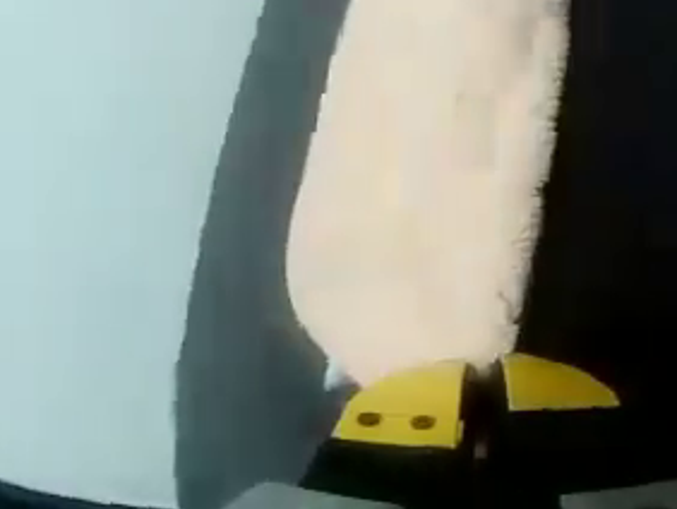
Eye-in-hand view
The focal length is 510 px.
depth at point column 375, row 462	8.4 cm
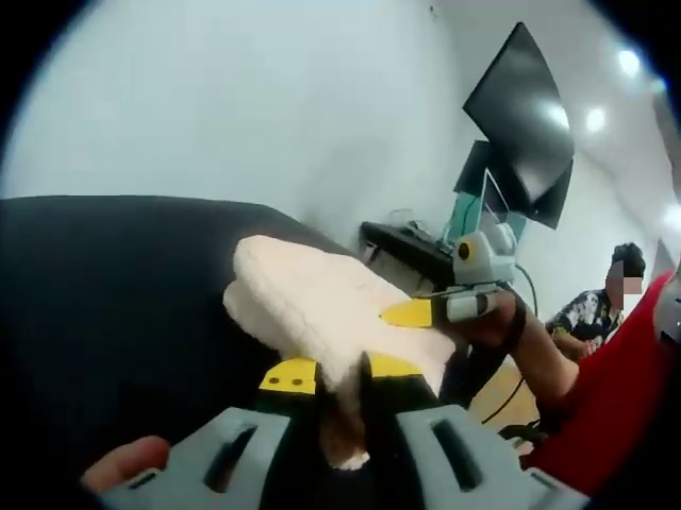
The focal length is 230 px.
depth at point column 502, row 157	43.1 cm
